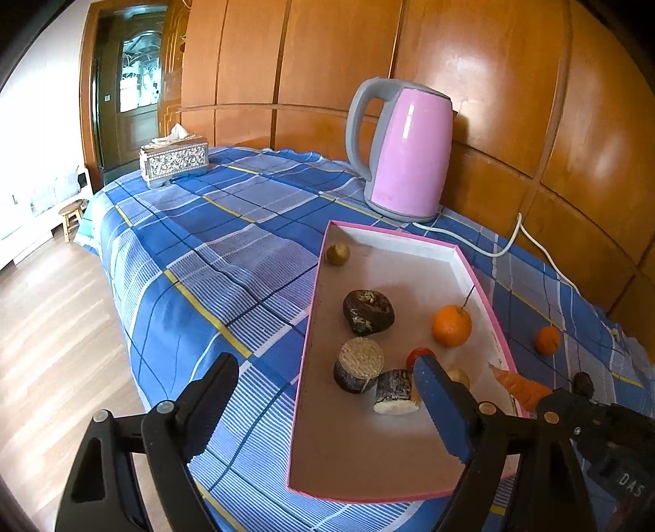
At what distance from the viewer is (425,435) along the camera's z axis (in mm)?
156

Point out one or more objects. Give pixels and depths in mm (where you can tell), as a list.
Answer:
- kettle [405,152]: 350 mm
- tray [315,409]: 167 mm
- dark fruit [582,382]
- carrot [517,387]
- red fruit [417,355]
- blue checked worktop [212,261]: 280 mm

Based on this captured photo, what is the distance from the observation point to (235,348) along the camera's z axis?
0.20m

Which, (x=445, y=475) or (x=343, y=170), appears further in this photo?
(x=343, y=170)

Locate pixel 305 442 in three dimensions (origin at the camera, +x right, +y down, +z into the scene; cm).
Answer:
(-1.4, 10.8, 14.7)

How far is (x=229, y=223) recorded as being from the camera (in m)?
0.36

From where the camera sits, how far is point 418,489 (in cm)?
12.3

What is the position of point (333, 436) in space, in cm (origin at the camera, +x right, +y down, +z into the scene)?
(0.5, 10.6, 15.3)

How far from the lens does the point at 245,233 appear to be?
1.113 feet

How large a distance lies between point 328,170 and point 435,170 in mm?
306

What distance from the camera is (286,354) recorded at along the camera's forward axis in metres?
0.20

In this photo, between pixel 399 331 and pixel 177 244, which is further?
pixel 177 244

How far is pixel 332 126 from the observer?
0.61 meters

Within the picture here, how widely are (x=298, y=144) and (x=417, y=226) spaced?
511 millimetres

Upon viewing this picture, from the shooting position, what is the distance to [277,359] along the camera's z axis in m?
0.20

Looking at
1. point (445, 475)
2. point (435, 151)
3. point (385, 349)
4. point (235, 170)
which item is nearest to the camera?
point (445, 475)

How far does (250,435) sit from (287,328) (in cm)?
9.9

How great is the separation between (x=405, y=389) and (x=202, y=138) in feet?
2.15
